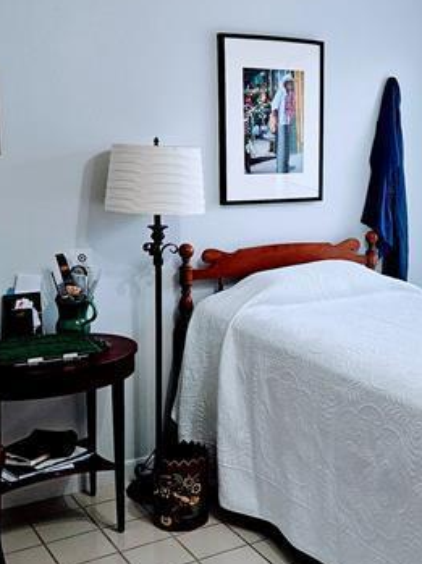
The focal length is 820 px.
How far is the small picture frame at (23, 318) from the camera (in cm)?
307.4
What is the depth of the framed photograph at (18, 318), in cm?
307.4
